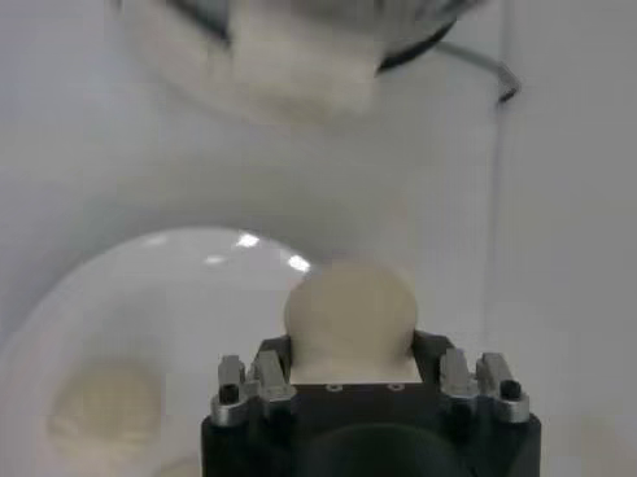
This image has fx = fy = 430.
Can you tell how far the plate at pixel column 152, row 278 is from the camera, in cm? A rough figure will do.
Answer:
38
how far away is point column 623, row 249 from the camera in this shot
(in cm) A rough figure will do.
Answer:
61
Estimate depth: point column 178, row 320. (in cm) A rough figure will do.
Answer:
40
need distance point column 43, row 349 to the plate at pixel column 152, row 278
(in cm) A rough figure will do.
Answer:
10
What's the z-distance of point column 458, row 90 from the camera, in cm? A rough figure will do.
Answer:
53
